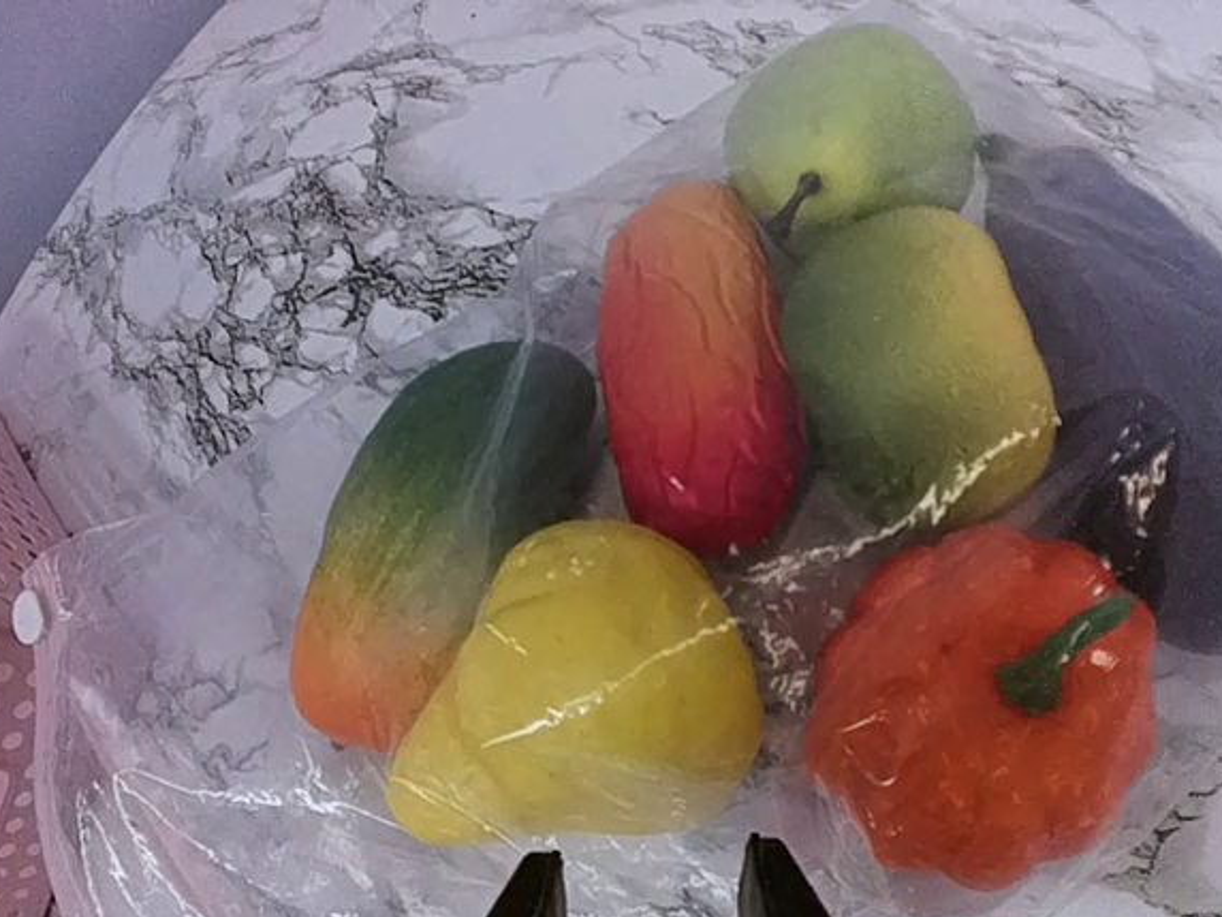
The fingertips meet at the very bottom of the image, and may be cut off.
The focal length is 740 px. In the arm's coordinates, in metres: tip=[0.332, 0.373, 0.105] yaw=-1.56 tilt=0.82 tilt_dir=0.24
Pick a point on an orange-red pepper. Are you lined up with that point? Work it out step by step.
Orange-red pepper: pixel (981, 727)
Going straight down, the gripper lands at: (732, 814)
Offset right in the picture ≈ 0.055 m
Offset up in the picture ≈ 0.018 m
Picture right, in the arm's axes = (cos(yaw), sin(yaw)) = (cos(-1.56), sin(-1.56)) = (0.011, -1.000)
Picture up, in the arm's axes = (-sin(yaw), cos(yaw)) = (1.000, 0.011)
Move = offset right × picture right + offset up × picture up = 0.055 × (0.011, -1.000) + 0.018 × (1.000, 0.011) = (0.019, -0.055) m
New position = tip + move = (0.332, 0.373) + (0.019, -0.055) = (0.351, 0.318) m
Distance to move = √(0.019² + (-0.055)²) = 0.058 m
Lined up (within 0.02 m)? 0.058 ≥ 0.02, so no
